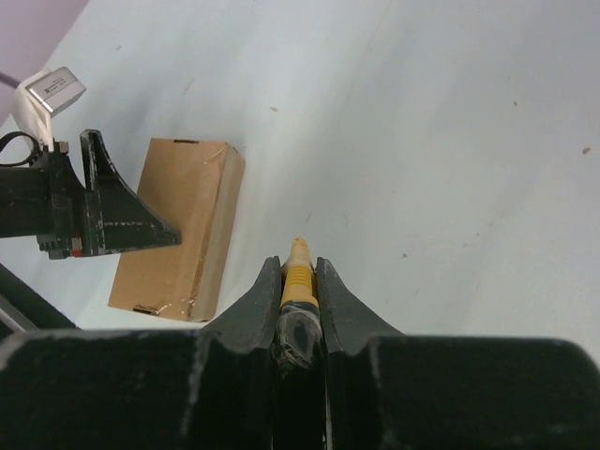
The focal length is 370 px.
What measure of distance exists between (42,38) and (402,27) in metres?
0.535

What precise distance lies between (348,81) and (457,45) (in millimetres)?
124

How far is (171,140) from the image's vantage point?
389 millimetres

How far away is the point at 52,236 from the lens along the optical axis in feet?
1.003

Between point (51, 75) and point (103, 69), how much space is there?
23.9cm

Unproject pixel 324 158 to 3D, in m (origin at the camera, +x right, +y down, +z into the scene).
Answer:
(0.023, -0.075, 0.403)

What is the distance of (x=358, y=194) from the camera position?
0.385 m

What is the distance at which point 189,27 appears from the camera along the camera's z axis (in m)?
0.496

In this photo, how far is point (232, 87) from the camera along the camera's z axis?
455 mm

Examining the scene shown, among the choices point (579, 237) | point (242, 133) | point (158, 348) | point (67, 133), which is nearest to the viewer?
point (158, 348)

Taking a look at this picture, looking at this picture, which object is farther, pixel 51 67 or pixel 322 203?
pixel 51 67

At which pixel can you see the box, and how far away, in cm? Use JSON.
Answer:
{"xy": [193, 221], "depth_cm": 36.4}

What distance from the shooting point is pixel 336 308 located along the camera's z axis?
0.093 metres

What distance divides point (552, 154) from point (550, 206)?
0.174ft

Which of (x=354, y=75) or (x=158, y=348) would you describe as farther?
(x=354, y=75)

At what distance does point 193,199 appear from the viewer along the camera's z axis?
366 millimetres

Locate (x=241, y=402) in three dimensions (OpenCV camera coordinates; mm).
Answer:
(-10, 27, 57)

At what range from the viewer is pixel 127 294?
35.7 cm
